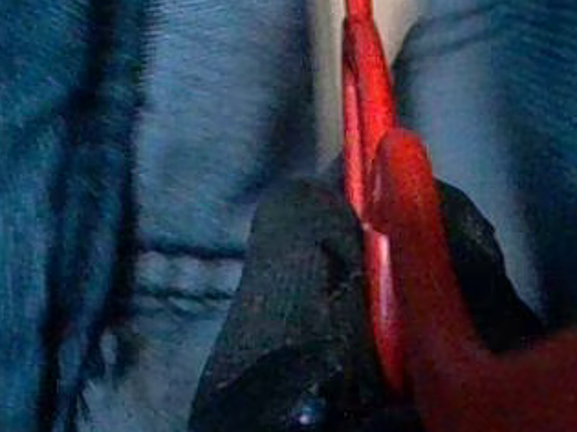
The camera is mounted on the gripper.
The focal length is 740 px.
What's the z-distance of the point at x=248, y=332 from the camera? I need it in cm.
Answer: 6.9 centimetres
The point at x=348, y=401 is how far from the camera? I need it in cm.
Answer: 6.8 centimetres
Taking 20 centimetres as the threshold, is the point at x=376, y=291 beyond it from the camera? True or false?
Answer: False
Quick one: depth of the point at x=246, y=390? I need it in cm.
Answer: 6.6 centimetres
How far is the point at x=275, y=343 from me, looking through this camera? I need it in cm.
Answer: 6.7 centimetres
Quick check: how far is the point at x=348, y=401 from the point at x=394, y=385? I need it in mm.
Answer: 5 millimetres
